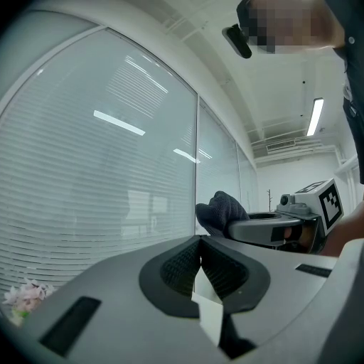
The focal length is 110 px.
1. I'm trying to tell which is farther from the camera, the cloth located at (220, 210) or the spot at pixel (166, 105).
The spot at pixel (166, 105)
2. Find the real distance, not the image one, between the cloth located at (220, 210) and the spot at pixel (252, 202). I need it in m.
2.366 m
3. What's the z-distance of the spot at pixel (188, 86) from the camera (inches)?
32.9 in
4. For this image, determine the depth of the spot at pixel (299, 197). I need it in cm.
11.2 cm
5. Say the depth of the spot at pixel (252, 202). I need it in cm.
194.7 cm
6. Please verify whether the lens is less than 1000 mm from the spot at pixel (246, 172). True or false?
False
